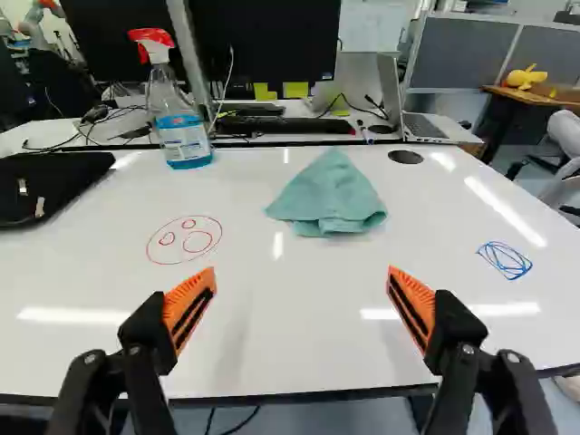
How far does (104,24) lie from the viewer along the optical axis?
0.490 metres

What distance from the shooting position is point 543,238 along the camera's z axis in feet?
1.127

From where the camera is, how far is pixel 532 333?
227mm

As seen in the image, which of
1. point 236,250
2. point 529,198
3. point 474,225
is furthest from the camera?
point 529,198

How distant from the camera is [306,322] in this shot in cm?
23.6

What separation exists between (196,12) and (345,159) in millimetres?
543

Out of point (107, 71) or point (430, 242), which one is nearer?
point (430, 242)

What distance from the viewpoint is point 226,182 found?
1.590ft

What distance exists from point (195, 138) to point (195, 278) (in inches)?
18.13

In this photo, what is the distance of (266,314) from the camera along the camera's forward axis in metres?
0.243

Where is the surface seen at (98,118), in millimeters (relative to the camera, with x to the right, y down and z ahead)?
(-656, -352, 692)

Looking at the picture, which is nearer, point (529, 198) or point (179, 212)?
point (179, 212)

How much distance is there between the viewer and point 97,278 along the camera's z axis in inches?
11.20

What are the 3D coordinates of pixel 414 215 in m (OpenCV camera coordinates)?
(0.211, -0.019, 0.393)

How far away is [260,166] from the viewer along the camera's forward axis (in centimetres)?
54.9

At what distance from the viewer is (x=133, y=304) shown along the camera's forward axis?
0.830ft

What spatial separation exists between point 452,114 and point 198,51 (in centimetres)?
225.9

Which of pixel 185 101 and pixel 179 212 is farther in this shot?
pixel 185 101

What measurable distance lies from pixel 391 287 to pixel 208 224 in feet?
1.016

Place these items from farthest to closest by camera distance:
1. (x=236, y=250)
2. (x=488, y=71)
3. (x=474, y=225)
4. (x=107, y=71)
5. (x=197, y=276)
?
(x=488, y=71) → (x=107, y=71) → (x=474, y=225) → (x=236, y=250) → (x=197, y=276)

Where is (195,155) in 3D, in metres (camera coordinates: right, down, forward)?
(-0.251, -0.171, 0.525)

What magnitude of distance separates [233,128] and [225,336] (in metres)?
0.656

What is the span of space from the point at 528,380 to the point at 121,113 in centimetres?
103.7
